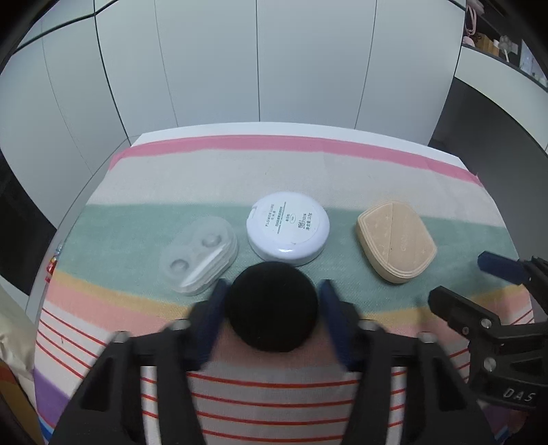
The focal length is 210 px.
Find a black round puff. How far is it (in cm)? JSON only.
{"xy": [270, 306], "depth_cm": 10.3}
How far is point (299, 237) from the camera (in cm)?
11.8
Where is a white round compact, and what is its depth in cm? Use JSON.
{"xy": [288, 228], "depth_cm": 12.4}
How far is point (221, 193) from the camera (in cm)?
17.3
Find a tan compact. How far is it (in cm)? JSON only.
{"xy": [395, 241], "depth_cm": 12.1}
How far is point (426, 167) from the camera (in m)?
0.208
